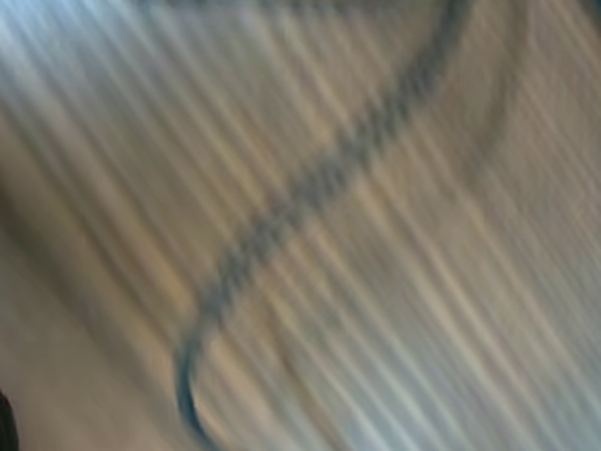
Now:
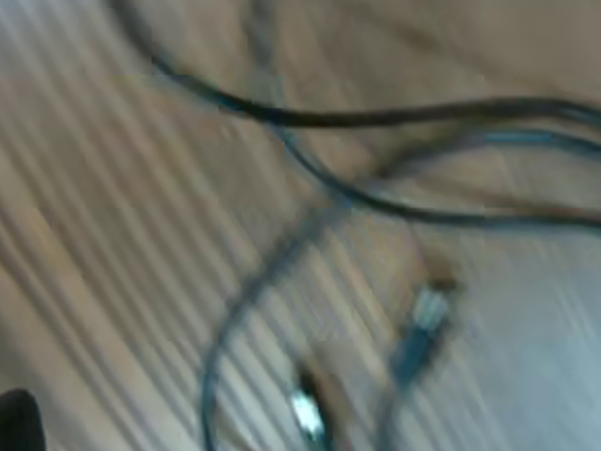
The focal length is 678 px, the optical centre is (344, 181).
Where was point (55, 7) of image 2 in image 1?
[167, 74]
